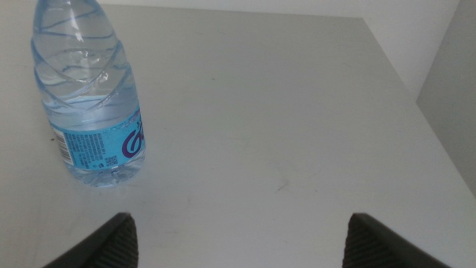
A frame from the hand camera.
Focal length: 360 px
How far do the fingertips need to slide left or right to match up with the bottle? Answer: 3.7 inches left or so.
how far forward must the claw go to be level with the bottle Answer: Estimated 4.8 inches.
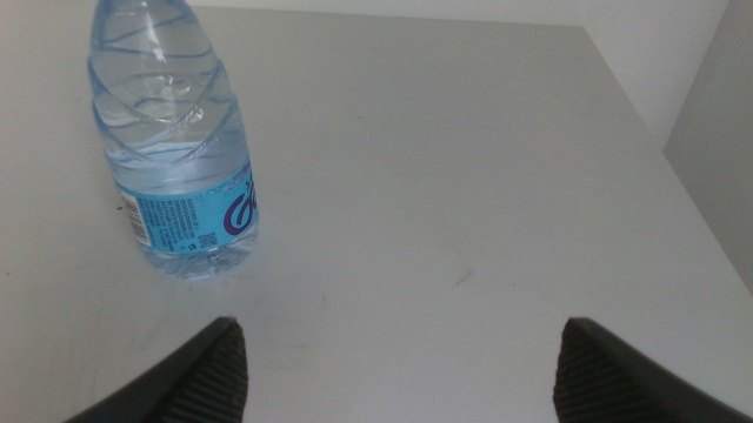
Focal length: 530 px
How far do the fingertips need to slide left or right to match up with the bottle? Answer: 3.7 inches left or so.
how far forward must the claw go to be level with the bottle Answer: Estimated 4.8 inches.
